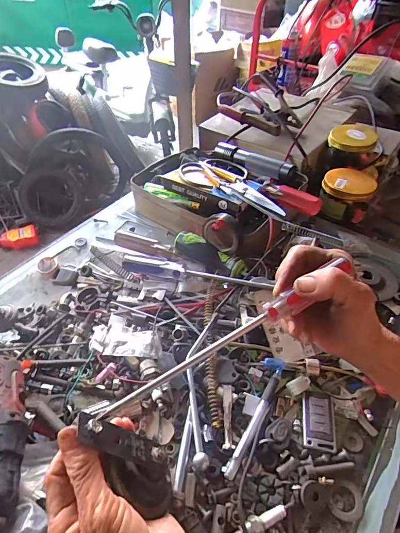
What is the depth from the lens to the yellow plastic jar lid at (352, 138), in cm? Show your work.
Opposite edges: (327, 138), (378, 138)
Physical size across the line of sight ≈ 9.6 cm
Size in pixels = 378 - 327 = 51 px
Focal length ≈ 350 px
Depth = focal length · physical size / size in pixels = 350 · 9.6 / 51 = 65.9 cm
